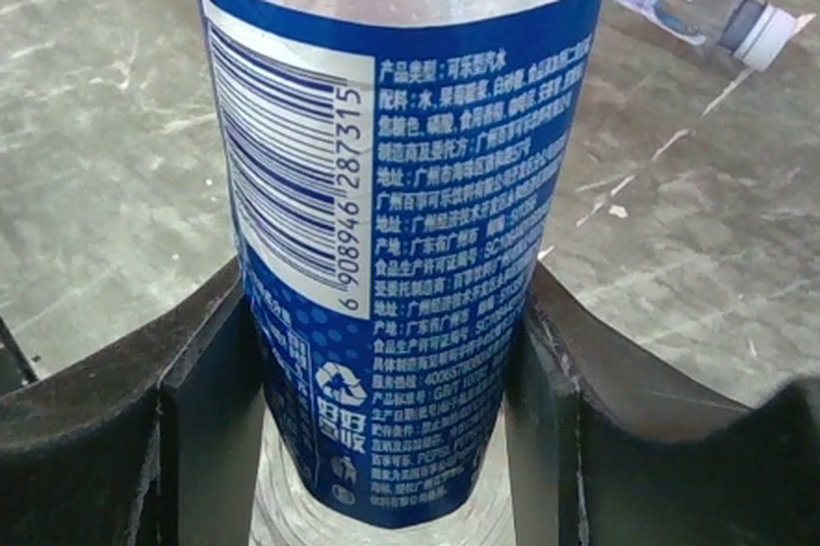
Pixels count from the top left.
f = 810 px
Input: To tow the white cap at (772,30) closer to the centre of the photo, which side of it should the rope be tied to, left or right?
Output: Left.
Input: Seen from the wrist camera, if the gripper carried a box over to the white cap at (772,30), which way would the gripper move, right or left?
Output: Right.
